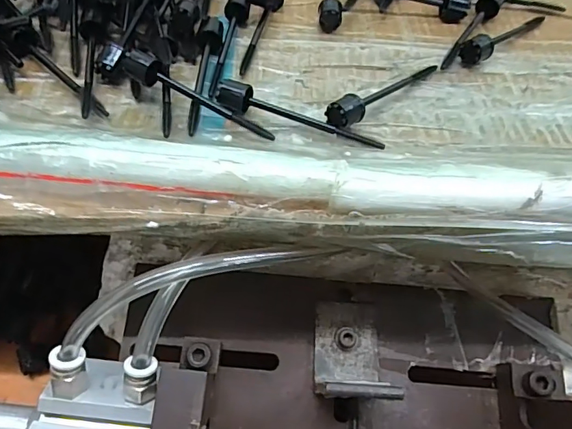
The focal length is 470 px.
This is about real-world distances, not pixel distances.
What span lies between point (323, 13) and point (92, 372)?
0.241 meters

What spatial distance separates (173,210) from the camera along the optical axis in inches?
8.09

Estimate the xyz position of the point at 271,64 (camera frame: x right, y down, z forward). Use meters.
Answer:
(-0.009, -0.089, 0.279)

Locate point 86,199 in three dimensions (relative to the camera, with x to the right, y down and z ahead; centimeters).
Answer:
(-8.7, -0.6, 20.2)

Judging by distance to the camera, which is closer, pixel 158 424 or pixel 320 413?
pixel 158 424

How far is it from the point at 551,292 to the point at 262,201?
210mm

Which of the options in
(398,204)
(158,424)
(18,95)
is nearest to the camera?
(158,424)

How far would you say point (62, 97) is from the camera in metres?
0.246

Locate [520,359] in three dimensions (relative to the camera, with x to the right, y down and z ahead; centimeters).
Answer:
(13.4, 8.3, 27.6)

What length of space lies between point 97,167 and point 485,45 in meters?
0.228

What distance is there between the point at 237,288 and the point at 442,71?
0.588 feet

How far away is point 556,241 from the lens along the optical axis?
21.9 cm

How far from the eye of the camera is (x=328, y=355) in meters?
0.262

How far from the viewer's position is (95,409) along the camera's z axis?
0.198m

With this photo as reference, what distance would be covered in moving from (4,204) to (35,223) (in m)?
0.016

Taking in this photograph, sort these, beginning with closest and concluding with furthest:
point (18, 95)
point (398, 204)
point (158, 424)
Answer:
point (158, 424) → point (398, 204) → point (18, 95)

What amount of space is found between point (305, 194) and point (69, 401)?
13.4 centimetres

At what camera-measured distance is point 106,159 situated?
0.202 m

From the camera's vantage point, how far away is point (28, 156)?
0.201 m

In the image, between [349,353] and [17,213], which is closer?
[17,213]

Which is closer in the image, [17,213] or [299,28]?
[17,213]

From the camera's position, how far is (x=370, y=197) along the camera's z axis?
0.205 metres

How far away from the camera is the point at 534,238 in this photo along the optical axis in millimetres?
216
